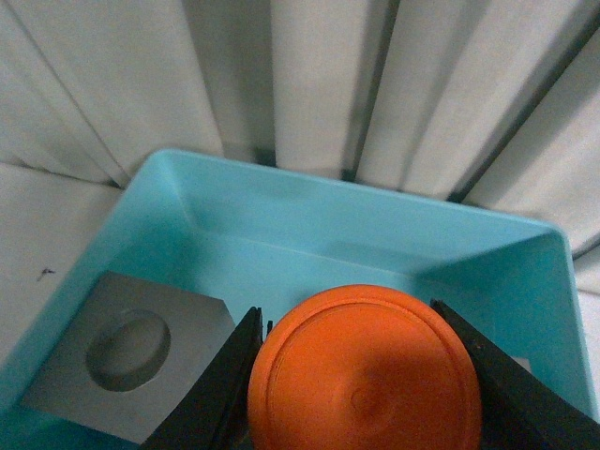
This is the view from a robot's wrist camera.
Where in the image can you see the smooth orange plastic cylinder?

(365, 373)

